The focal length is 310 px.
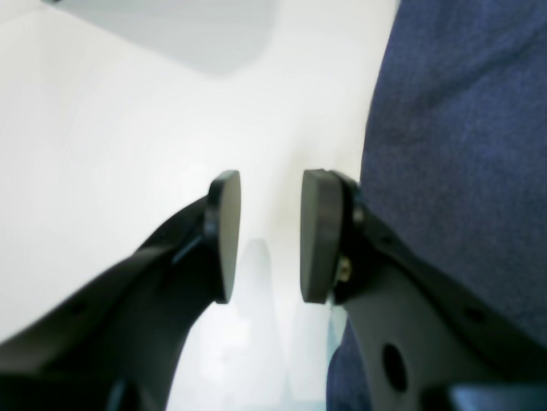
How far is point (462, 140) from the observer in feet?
0.613

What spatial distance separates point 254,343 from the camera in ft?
0.596

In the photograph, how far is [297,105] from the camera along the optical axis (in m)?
0.207

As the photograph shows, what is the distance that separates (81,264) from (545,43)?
326 millimetres

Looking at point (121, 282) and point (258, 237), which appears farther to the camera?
point (258, 237)

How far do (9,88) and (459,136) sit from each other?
31.9cm

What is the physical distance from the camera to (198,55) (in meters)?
0.223

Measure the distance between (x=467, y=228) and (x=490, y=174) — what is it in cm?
3.6

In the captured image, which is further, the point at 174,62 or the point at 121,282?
the point at 174,62

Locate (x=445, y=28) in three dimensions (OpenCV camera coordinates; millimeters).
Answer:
(113, -115, 198)

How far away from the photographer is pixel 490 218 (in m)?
0.179

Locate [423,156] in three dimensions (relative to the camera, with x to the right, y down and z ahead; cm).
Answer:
(9.3, -3.0, 18.9)

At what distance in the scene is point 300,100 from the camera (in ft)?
0.681

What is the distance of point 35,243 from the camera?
20.8 centimetres

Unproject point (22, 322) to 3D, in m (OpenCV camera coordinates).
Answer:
(-0.158, 0.074, 0.197)

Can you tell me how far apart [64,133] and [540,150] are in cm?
31.2

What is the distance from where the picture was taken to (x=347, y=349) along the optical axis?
0.170 m

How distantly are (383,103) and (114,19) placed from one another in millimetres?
208

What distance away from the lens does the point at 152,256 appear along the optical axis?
7.6 cm

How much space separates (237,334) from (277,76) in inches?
6.64

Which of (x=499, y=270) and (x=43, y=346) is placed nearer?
(x=43, y=346)
